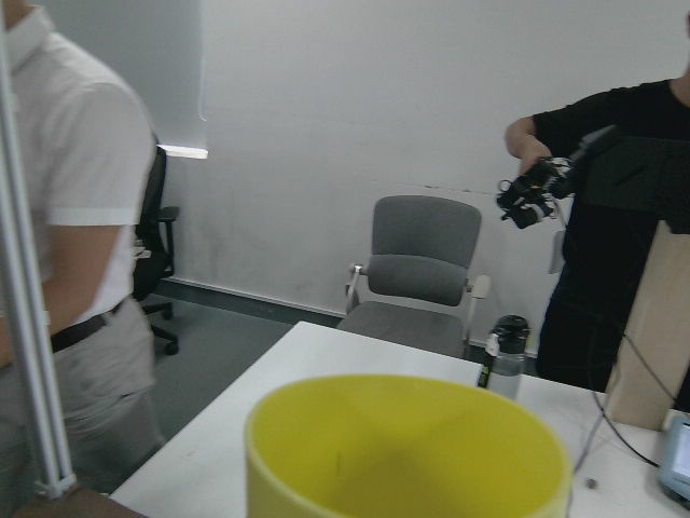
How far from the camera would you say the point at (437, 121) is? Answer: About 219.0 centimeters.
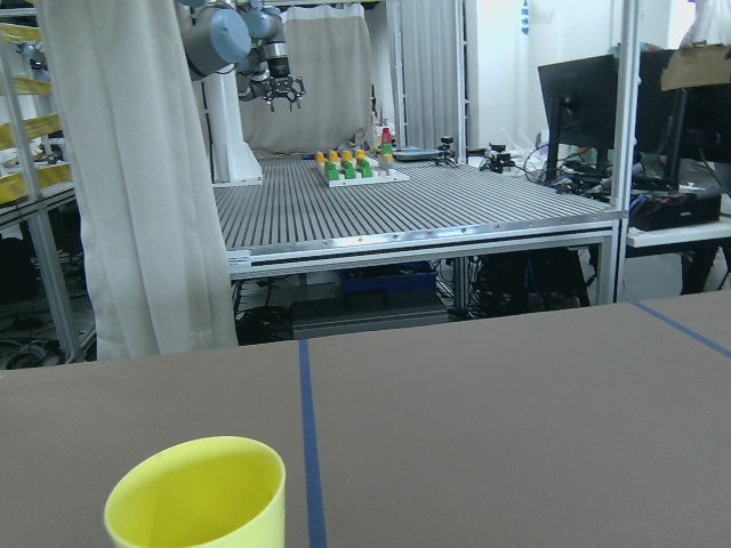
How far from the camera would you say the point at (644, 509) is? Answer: About 32.4 centimeters.
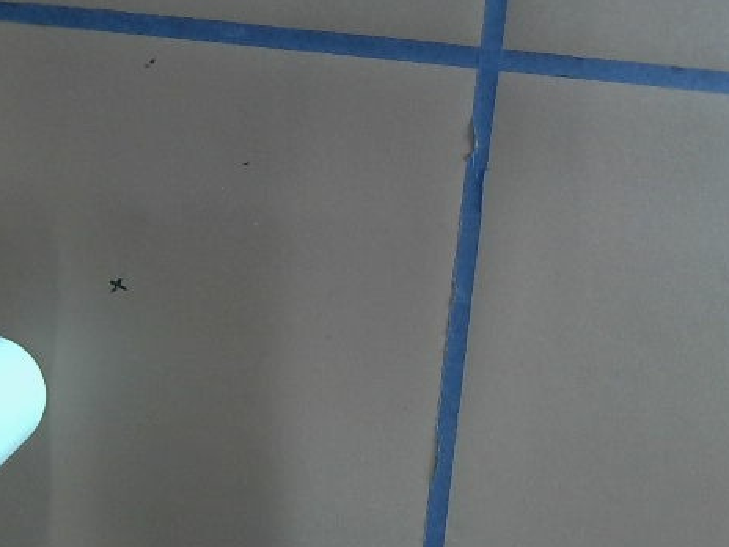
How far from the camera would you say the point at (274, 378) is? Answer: About 35.1 centimeters.
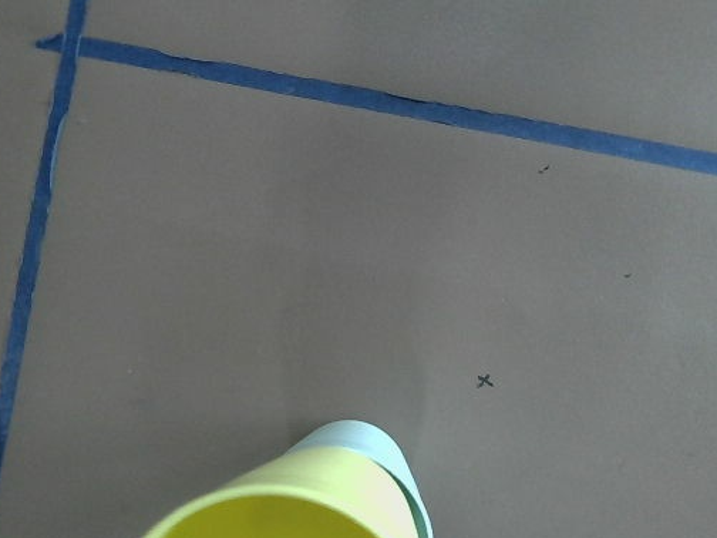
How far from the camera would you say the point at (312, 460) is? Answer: About 22.1 centimeters.
